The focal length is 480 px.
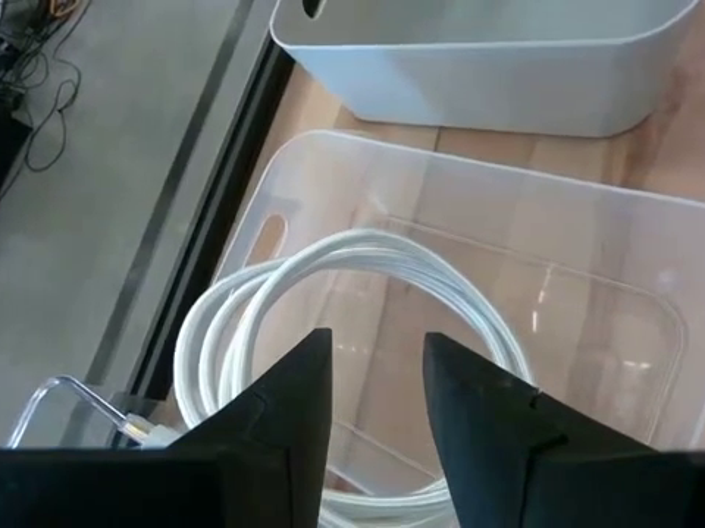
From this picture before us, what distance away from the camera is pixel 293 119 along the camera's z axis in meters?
0.34

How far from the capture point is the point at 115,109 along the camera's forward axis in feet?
6.44

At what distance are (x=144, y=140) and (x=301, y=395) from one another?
1.99m

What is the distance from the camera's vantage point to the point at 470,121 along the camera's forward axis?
10.59 inches

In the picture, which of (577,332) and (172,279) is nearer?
(577,332)

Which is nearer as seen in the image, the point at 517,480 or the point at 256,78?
the point at 517,480

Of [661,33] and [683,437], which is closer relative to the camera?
[661,33]

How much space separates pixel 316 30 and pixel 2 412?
6.678 ft

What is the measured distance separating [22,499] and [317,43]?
0.963ft

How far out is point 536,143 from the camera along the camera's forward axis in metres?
0.26

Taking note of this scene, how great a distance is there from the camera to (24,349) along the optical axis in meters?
1.75

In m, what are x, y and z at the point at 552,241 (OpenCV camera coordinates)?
(0.102, -0.012, 0.245)

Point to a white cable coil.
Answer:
(345, 294)

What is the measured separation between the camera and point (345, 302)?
28.3 cm

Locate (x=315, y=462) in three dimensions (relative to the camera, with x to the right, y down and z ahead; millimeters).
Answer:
(-6, 34, 81)

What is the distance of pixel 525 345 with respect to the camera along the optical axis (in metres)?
0.24

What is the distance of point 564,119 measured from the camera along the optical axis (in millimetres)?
239

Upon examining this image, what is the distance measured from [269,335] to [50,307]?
6.012ft
